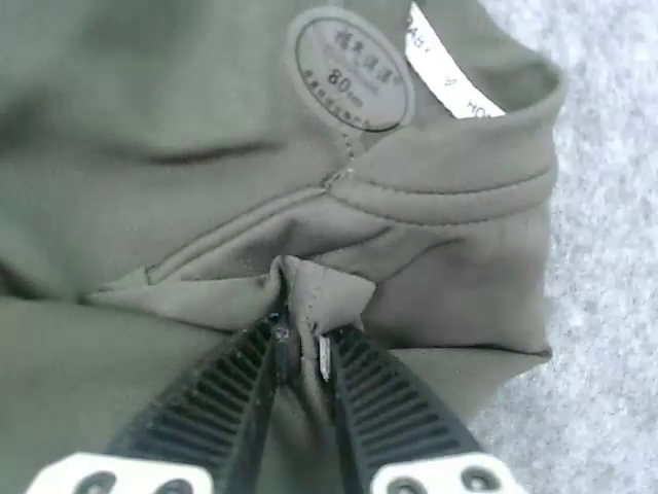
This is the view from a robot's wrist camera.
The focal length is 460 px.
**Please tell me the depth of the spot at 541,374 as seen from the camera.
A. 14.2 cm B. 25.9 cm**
A

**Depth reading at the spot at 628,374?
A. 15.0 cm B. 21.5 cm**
A

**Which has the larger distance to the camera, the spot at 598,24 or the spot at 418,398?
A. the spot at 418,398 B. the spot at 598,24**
B

